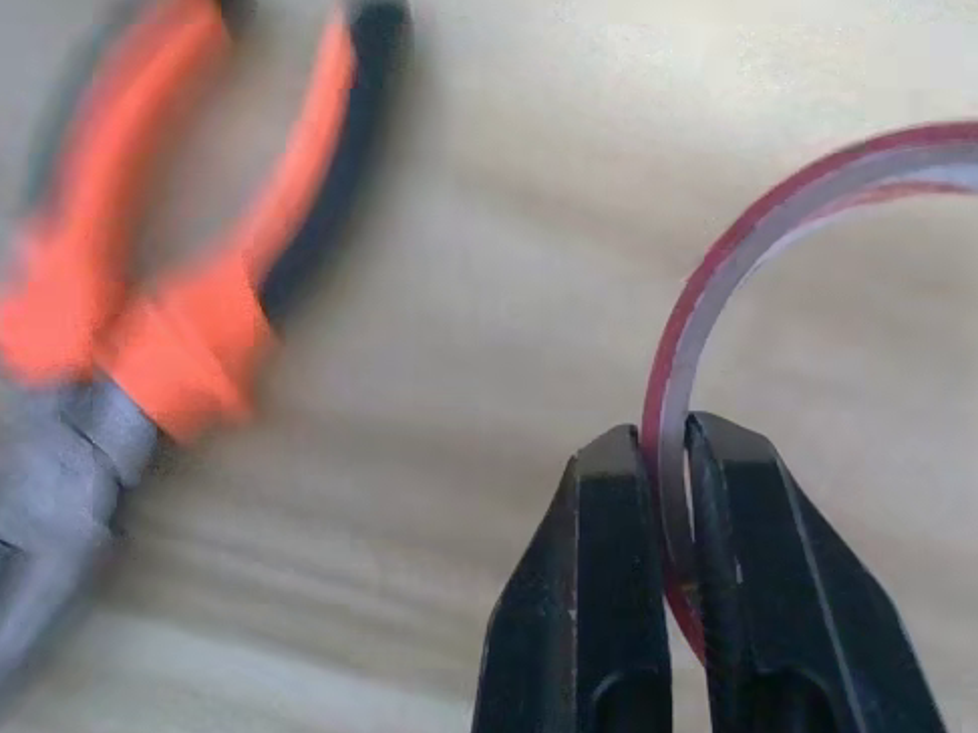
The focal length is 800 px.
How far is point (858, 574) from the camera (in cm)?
6.9
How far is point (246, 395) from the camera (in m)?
0.138
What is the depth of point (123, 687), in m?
0.137
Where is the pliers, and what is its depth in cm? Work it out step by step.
Position in the image: (117, 369)
Endpoints: (12, 280), (250, 385)
Size in pixels = √((250 − 12)² + (385 − 280)²) = 260 px
Real size ≈ 4.2 cm
Distance = focal length × real size / size in pixels = 800 × 4.2 / 260 = 12.9 cm
